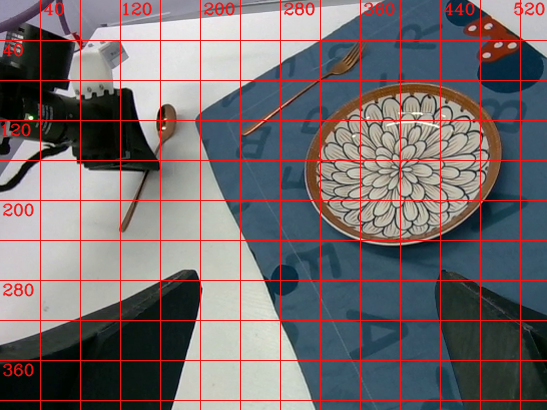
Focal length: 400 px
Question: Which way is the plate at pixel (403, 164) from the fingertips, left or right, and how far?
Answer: Best guess: 9.8 cm to the right.

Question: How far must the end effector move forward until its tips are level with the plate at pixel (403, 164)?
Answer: 26.0 cm along the approach axis.

